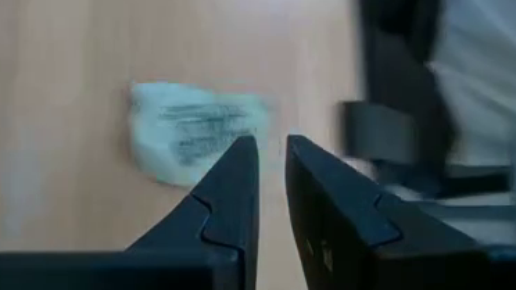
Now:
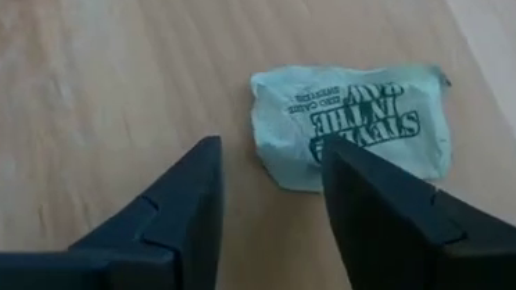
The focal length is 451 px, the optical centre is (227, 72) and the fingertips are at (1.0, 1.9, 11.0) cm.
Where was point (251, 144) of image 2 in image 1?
[125, 140]
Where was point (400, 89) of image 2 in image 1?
[244, 112]
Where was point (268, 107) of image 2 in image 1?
[146, 113]
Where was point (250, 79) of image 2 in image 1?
[131, 87]
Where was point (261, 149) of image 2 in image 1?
[137, 146]
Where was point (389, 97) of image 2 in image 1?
[236, 117]
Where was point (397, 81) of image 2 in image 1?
[243, 106]
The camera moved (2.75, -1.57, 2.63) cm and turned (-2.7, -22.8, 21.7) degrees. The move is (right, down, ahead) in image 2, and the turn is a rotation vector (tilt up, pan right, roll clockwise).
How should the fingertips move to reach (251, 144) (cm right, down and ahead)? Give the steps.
Match in image 1: (125, 140)
Lens distortion: small
With the camera's turn undone = (125, 140) rotated by (2.7, 22.8, -21.7) degrees = (331, 117)
Disparity in x = 331 - 251 = 80 px
Pixels from centre = 331 - 227 = 104 px
Depth = (focal length · move right - pixels from centre · move ahead) / disparity = (451 · 2.75 - 104 · 2.63) / 80 = (1240.25 - 273.52) / 80 = 966.73 / 80 = 12.1 cm
Right of the camera = (x - centre x) · depth / focal length = (251 - 227) · 12.1 / 451 = 0.6 cm
Down from the camera = (y - centre y) · depth / focal length = (144 - 72) · 12.1 / 451 = 1.9 cm
Offset = (right, down, depth) - fingertips = (0.6, 1.9, 12.1) - (1.0, 1.9, 11.0) = (-0.4, 0.0, 1.1) cm
Between the fingers? maybe
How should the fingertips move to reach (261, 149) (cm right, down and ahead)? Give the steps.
Match in image 1: (137, 146)
Lens distortion: small
With the camera's turn undone = (137, 146) rotated by (2.7, 22.8, -21.7) degrees = (345, 119)
Disparity in x = 345 - 261 = 84 px
Pixels from centre = 345 - 227 = 118 px
Depth = (focal length · move right - pixels from centre · move ahead) / disparity = (451 · 2.75 - 118 · 2.63) / 84 = (1240.25 - 310.34) / 84 = 929.91 / 84 = 11.1 cm
Right of the camera = (x - centre x) · depth / focal length = (261 - 227) · 11.1 / 451 = 0.8 cm
Down from the camera = (y - centre y) · depth / focal length = (149 - 72) · 11.1 / 451 = 1.9 cm
Offset = (right, down, depth) - fingertips = (0.8, 1.9, 11.1) - (1.0, 1.9, 11.0) = (-0.2, 0.0, 0.1) cm
Between the fingers? yes
